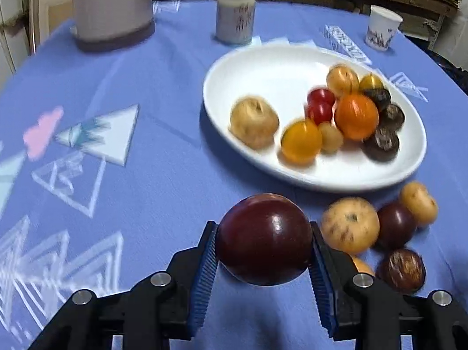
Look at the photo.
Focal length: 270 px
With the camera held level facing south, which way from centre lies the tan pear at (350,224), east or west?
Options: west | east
west
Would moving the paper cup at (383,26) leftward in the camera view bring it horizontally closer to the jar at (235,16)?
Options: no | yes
yes
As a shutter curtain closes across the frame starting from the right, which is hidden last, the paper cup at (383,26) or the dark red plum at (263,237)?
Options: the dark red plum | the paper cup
the dark red plum
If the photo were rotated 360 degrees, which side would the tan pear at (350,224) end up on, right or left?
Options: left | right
right
